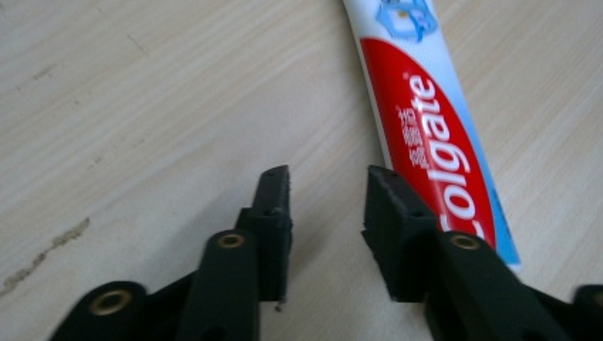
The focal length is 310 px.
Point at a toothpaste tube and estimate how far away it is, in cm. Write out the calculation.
Location: (430, 144)
Endpoints: (385, 151), (471, 121)
Span in pixels = sqrt((471 - 385)^2 + (151 - 121)^2) = 91 px
True span: about 3.7 cm
Distance from the camera = focal length * true span / span in pixels = 310 * 3.7 / 91 = 12.6 cm
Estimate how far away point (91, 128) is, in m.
0.145
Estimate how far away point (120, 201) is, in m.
0.135
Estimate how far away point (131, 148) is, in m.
0.143
